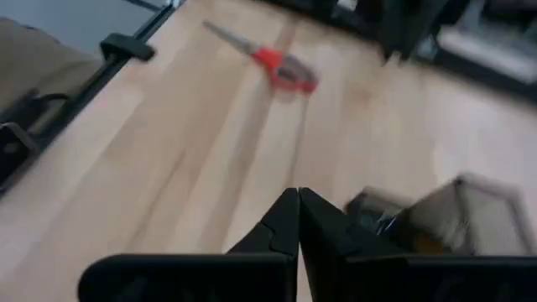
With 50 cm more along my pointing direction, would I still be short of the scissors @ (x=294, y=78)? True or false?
False
